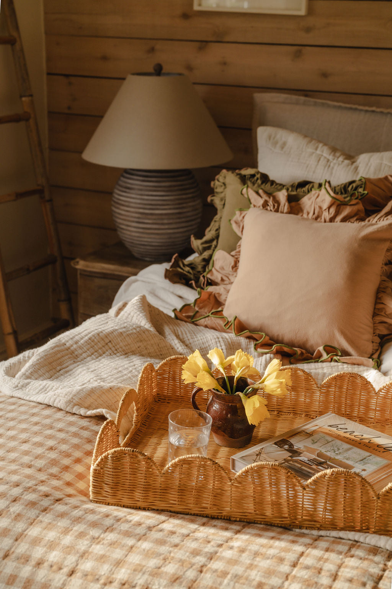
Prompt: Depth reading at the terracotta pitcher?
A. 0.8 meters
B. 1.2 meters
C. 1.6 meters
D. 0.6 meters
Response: C

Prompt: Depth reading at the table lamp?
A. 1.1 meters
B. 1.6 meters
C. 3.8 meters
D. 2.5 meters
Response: D

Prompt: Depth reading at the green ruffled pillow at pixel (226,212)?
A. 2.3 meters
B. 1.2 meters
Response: A

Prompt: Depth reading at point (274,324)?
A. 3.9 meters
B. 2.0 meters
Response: B

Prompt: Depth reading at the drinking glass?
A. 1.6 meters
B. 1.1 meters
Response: A

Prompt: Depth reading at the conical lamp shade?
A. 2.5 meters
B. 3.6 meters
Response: A

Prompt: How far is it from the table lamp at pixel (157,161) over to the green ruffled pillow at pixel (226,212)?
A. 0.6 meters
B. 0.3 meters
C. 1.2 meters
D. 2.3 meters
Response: B

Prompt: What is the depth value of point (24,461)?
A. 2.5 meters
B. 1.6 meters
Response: B

